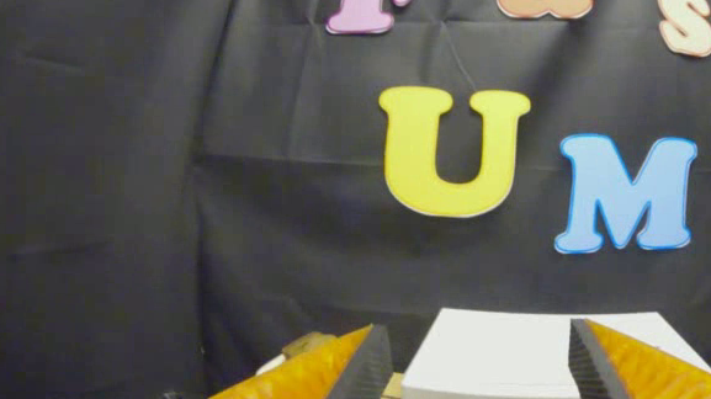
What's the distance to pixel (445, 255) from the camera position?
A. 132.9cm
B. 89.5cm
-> B
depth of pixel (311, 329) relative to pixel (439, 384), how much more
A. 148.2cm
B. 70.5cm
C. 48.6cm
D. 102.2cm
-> C
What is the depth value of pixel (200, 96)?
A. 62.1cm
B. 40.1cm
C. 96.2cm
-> C
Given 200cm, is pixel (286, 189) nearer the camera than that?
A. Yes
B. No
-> A
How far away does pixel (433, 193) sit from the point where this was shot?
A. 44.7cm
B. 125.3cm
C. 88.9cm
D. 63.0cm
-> C
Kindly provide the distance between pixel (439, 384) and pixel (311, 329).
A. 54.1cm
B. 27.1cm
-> A
